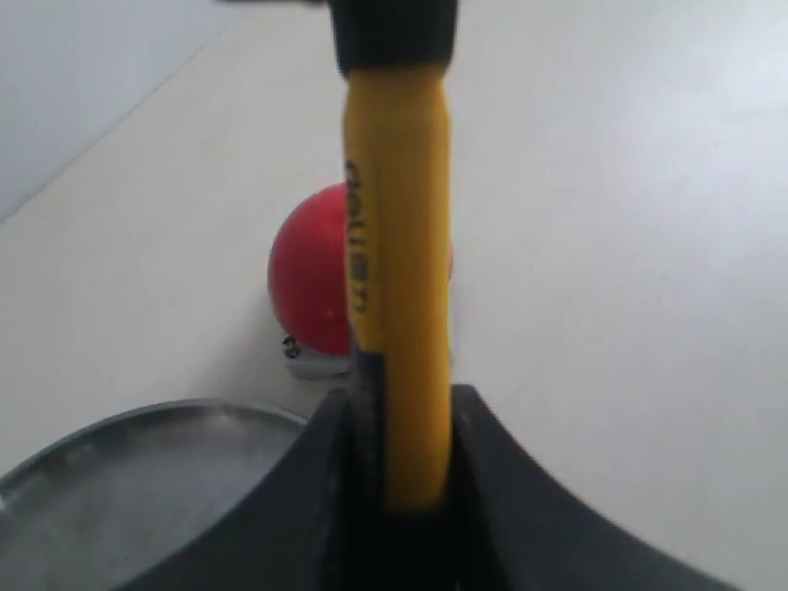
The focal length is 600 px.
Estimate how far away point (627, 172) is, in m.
0.349
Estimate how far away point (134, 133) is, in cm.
43.6
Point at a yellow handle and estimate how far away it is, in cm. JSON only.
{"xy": [394, 246], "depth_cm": 7.3}
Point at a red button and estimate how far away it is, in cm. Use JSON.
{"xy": [309, 283], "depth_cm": 26.0}
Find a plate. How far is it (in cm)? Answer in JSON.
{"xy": [112, 494], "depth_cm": 28.2}
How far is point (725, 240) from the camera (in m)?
0.316
